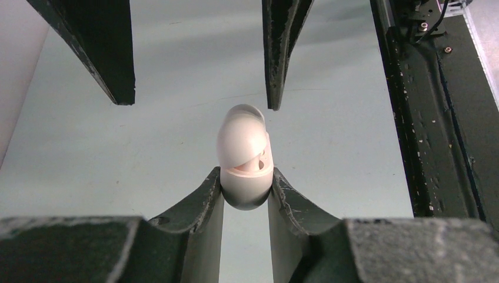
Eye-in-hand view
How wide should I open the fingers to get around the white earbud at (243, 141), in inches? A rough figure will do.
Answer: Approx. 1 inch
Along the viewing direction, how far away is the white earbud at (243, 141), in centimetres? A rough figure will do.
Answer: Approx. 11 centimetres
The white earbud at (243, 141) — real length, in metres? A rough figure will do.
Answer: Approx. 0.05 metres
